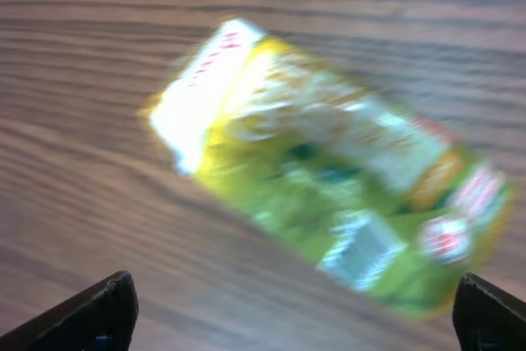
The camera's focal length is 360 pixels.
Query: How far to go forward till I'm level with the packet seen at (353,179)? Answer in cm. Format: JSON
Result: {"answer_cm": 4.0}
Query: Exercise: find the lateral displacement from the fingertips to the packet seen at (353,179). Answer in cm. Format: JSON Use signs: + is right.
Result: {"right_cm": 2.1}
